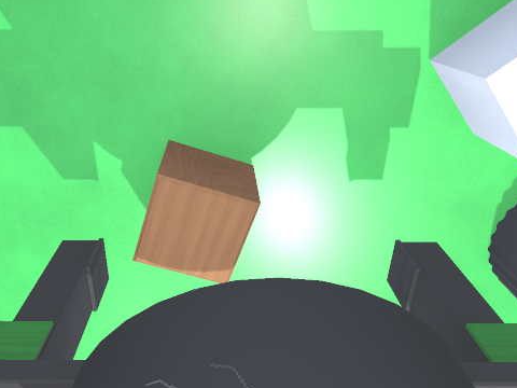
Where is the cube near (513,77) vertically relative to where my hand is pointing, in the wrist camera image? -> 2.5 inches up
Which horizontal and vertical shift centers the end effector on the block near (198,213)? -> 0.7 inches to the left / 0.7 inches up
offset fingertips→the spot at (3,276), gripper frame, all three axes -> 4.3 inches to the left / 1.4 inches down / 1.4 inches forward
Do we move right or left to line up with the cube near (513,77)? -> right
